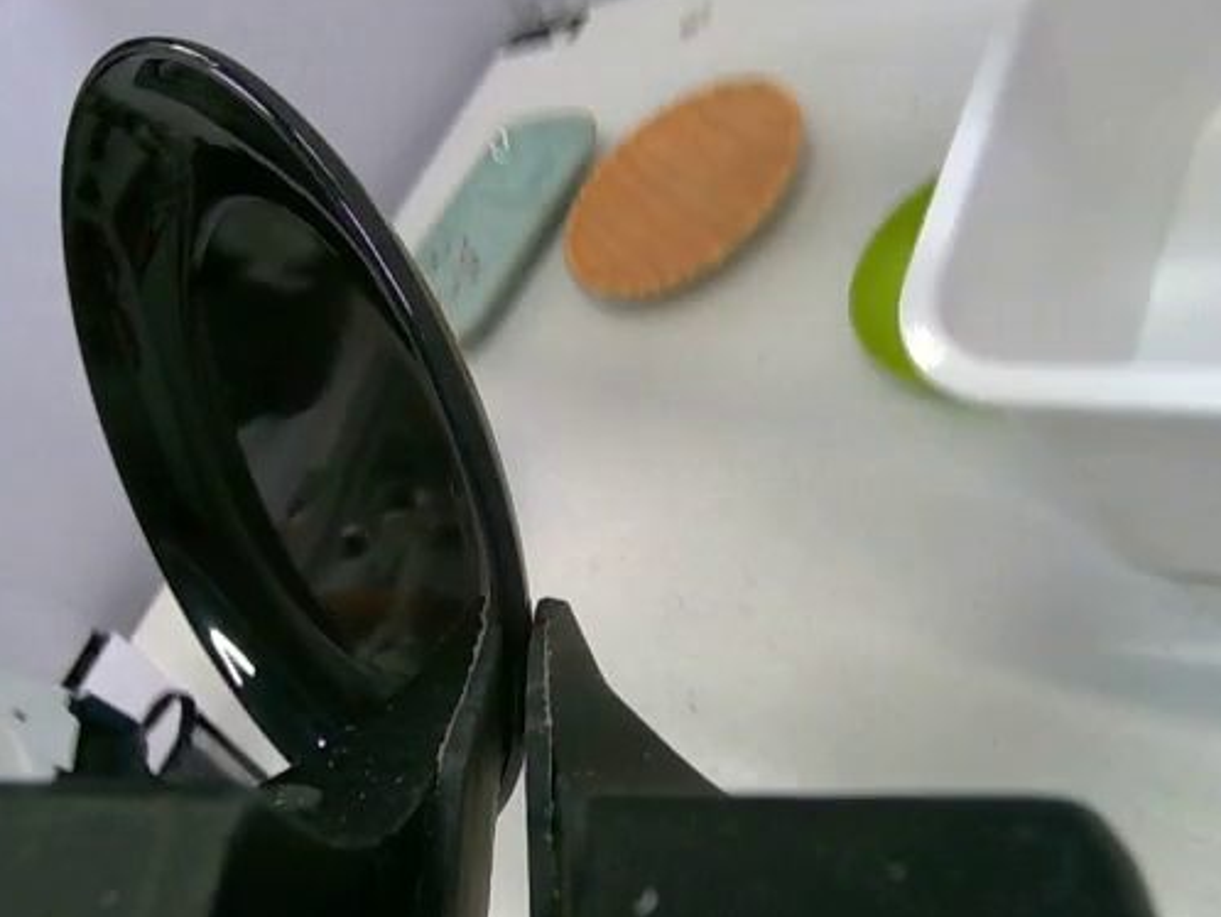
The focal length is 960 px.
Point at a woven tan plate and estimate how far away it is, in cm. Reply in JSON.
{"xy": [695, 180], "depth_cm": 64.0}
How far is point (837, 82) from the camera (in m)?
0.61
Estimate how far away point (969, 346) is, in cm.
28.9
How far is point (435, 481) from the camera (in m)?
0.18
